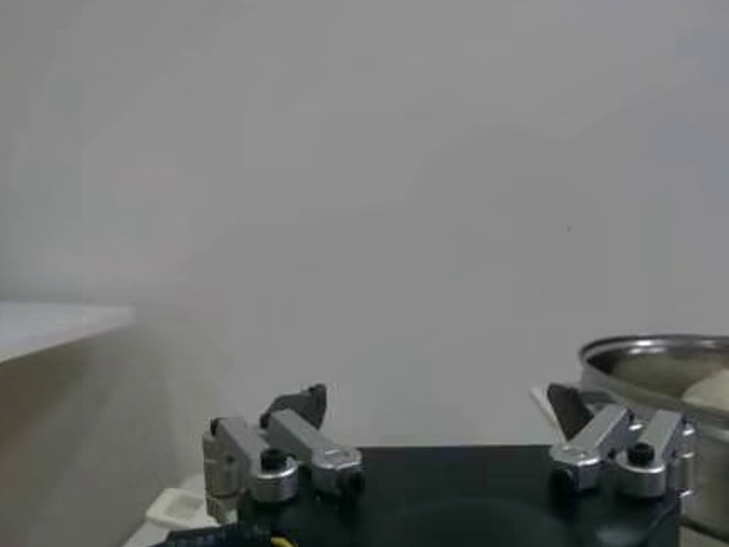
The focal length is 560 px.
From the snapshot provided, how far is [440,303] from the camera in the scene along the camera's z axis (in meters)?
0.674

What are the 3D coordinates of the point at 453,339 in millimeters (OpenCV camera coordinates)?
(111, 80, 677)

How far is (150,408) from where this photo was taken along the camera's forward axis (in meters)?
0.726

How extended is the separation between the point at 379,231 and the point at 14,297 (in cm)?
46.4

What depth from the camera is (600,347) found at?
46.8cm

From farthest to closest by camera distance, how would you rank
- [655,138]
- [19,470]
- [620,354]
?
[19,470]
[655,138]
[620,354]

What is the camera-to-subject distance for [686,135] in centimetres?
62.5

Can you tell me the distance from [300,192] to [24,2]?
15.75 inches

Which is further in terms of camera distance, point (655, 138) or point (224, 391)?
point (224, 391)

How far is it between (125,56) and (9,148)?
0.185 metres

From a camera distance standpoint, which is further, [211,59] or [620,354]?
[211,59]

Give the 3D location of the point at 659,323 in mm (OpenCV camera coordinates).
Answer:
(360, 62, 650)

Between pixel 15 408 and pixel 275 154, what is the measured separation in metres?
0.467

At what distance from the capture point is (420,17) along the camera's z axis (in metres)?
0.643

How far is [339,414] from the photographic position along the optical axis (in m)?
0.702

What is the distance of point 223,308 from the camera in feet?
2.303

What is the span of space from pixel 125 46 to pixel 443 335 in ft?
1.696

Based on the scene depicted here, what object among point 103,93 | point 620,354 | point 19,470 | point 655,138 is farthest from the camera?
point 19,470

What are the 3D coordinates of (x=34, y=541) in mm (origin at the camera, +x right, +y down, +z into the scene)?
(-431, 351, 762)

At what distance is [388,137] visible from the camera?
25.99 inches

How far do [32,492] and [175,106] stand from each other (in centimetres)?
53.1

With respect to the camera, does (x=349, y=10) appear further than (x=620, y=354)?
Yes

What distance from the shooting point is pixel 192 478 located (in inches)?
28.14
